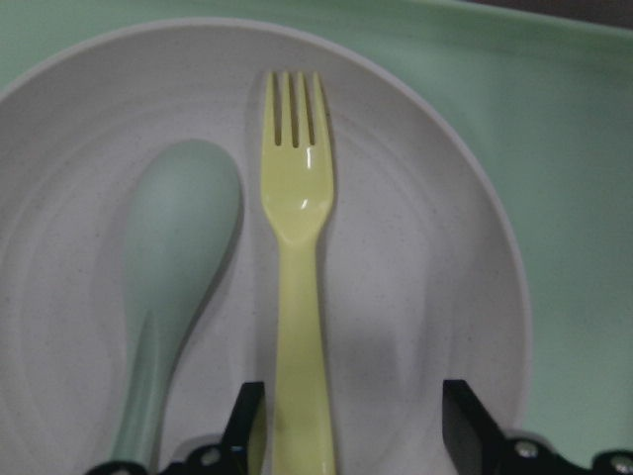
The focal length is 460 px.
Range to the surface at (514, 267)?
Around 14.8 centimetres.

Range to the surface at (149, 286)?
Around 15.9 centimetres.

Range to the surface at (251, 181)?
Around 16.5 centimetres.

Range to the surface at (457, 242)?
Around 16.0 centimetres.

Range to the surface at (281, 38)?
Around 14.6 centimetres.

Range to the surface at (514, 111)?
Around 17.3 centimetres.

